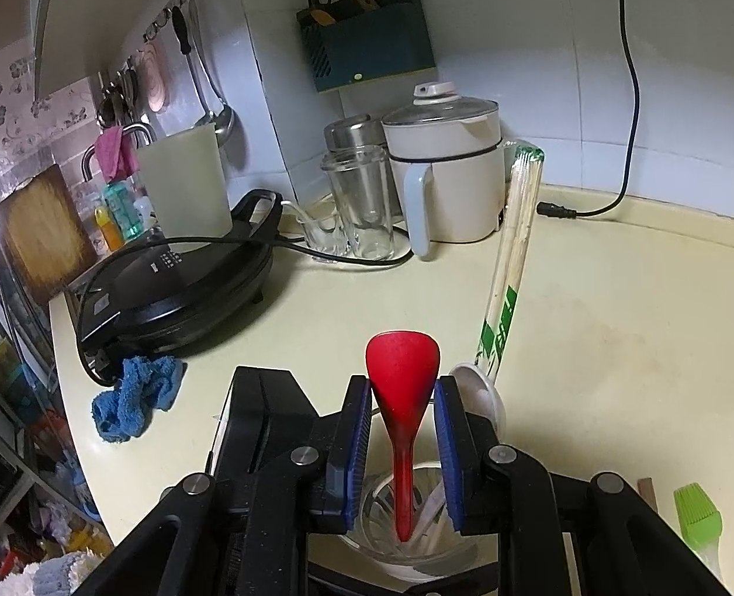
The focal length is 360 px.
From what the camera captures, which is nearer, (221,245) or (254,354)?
(254,354)

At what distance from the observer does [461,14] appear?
0.409m

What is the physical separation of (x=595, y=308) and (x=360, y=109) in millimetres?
542

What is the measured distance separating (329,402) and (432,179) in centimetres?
29.5

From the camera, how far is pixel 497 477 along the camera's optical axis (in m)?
0.072

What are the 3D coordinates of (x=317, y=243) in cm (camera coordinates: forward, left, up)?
(51.6, 7.2, 7.8)

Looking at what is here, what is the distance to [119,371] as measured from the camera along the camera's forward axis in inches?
15.02

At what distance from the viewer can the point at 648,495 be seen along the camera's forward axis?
0.162m

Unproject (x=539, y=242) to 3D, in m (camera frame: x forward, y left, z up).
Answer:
(0.452, -0.236, 0.077)

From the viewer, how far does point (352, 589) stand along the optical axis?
113 millimetres

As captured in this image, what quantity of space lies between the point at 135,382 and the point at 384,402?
0.349m

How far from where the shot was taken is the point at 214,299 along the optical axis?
0.394 m

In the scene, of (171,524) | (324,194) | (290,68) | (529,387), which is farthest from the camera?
(324,194)

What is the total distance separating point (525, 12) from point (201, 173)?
50.9 cm

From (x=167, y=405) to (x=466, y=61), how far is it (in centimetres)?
62.9

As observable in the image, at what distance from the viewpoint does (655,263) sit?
35.1 cm

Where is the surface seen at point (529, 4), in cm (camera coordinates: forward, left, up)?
(34.1, -21.8, 41.9)

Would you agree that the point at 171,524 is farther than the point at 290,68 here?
No

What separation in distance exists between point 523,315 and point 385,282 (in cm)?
18.2

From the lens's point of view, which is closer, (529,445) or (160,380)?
(529,445)

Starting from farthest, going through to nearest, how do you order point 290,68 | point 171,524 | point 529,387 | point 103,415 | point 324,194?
1. point 324,194
2. point 290,68
3. point 103,415
4. point 529,387
5. point 171,524

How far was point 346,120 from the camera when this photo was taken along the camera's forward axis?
547 mm

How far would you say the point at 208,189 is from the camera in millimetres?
445
